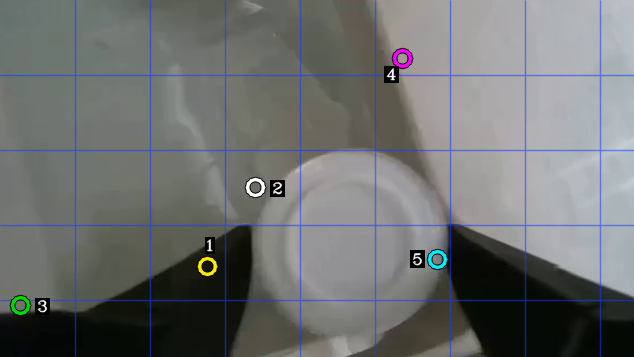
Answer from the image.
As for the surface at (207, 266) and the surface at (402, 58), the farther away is the surface at (402, 58).
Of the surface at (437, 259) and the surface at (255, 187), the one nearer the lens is the surface at (437, 259).
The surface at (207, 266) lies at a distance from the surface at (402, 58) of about 171 millimeters.
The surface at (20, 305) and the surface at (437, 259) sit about 220 millimeters from each other.
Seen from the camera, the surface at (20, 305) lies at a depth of 190 millimeters.
